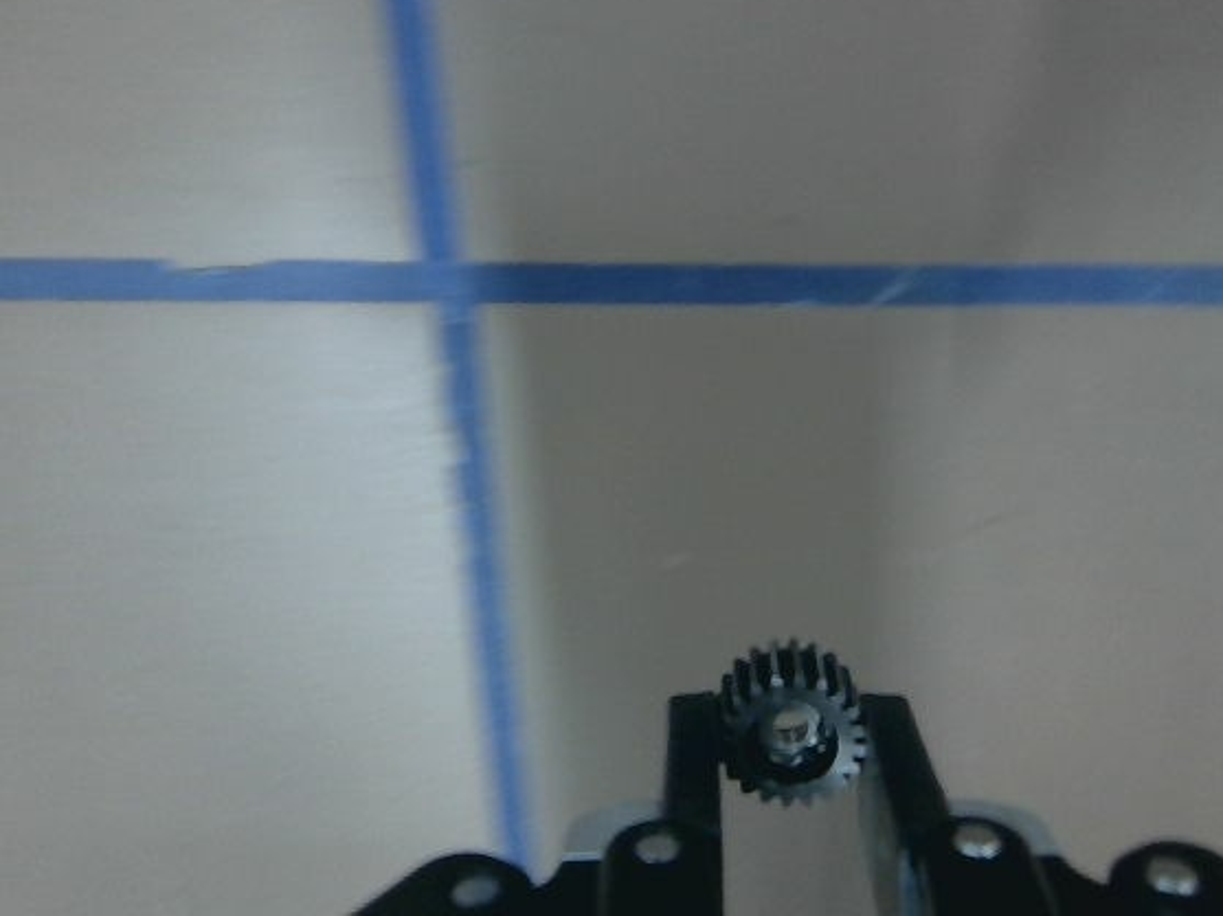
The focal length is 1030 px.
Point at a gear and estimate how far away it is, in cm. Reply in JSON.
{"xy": [798, 741], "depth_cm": 15.1}
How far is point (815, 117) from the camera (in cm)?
21.9
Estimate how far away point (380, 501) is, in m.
0.252
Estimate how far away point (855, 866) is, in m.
0.294
